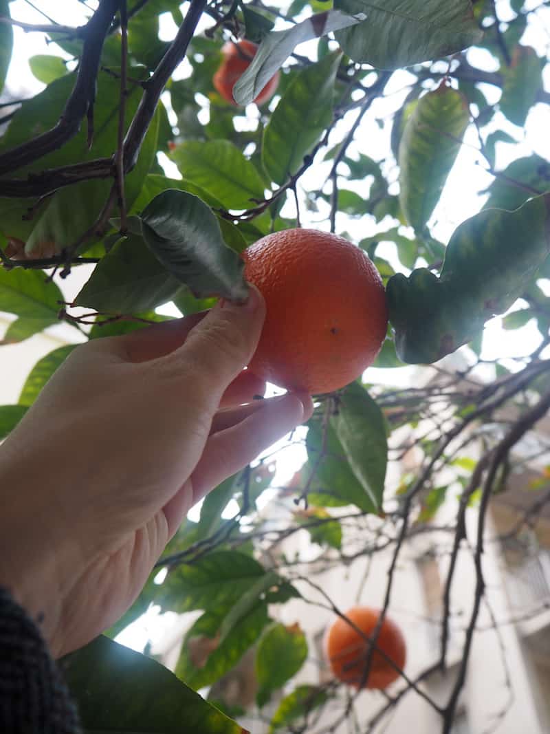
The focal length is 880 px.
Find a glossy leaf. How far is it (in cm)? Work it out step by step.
Location: (430, 152)
Edges: (410, 223), (447, 87)
Size in the image = √((447 - 410)² + (223 - 87)²) = 141 px
Actual size ≈ 8.6 cm
Distance = focal length · actual size / size in the image = 880 · 8.6 / 141 = 53.7 cm
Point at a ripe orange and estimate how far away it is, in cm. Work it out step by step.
Location: (316, 309)
Edges: (301, 229), (329, 391)
Size in the image = √((329 - 301)² + (391 - 229)²) = 164 px
Actual size ≈ 7.3 cm
Distance = focal length · actual size / size in the image = 880 · 7.3 / 164 = 39.2 cm
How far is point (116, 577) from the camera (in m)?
0.357
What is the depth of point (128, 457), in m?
0.326
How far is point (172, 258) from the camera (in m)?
0.340
